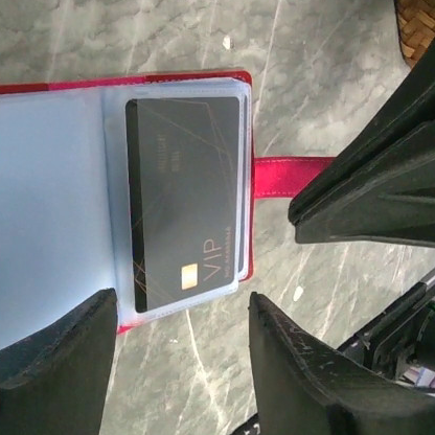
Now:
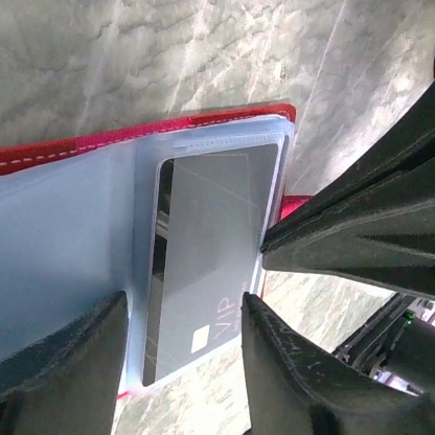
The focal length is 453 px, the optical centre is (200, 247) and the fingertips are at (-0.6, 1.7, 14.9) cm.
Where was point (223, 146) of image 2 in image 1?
[182, 94]
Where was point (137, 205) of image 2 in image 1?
[104, 143]
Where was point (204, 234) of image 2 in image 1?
[176, 172]
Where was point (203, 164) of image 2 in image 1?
[164, 107]
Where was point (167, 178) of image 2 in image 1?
[132, 116]
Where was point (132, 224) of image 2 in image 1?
[102, 160]
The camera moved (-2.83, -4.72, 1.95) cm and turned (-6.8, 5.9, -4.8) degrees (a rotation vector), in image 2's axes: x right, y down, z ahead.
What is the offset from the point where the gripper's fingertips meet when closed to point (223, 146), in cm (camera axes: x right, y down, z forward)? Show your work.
Match in image 1: (182, 94)
Lens distortion: small
Corrected for the turn = (182, 94) rotated by (6.8, -5.9, 4.8) degrees = (149, 27)
Shift in y = 27 - 146 = -119 px
Pixels from centre = 27 - 247 = -220 px
Depth = (focal length * move down - pixels from centre * move ahead) / shift = (453 * (-4.72) - (-220) * 1.95) / (-119) = (-2138.16 - (-429)) / (-119) = -1709.16 / (-119) = 14.4 cm
Right of the camera = (x - centre x) * depth / focal length = (223 - 200) * 14.4 / 453 = 0.7 cm
Down from the camera = (y - centre y) * depth / focal length = (146 - 247) * 14.4 / 453 = -3.2 cm
Offset = (right, down, depth) - fingertips = (0.7, -3.2, 14.4) - (-0.6, 1.7, 14.9) = (1.3, -4.9, -0.5) cm
Between the fingers? no
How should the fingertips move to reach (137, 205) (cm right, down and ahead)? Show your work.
Match in image 1: (104, 143)
Lens distortion: small
Corrected for the turn = (104, 143) rotated by (6.8, -5.9, 4.8) degrees = (62, 70)
Shift in y = 70 - 205 = -135 px
Pixels from centre = 70 - 247 = -177 px
Depth = (focal length * move down - pixels from centre * move ahead) / shift = (453 * (-4.72) - (-177) * 1.95) / (-135) = (-2138.16 - (-345.15)) / (-135) = -1793.01 / (-135) = 13.3 cm
Right of the camera = (x - centre x) * depth / focal length = (137 - 200) * 13.3 / 453 = -1.8 cm
Down from the camera = (y - centre y) * depth / focal length = (205 - 247) * 13.3 / 453 = -1.2 cm
Offset = (right, down, depth) - fingertips = (-1.8, -1.2, 13.3) - (-0.6, 1.7, 14.9) = (-1.2, -2.9, -1.6) cm
Between the fingers? no
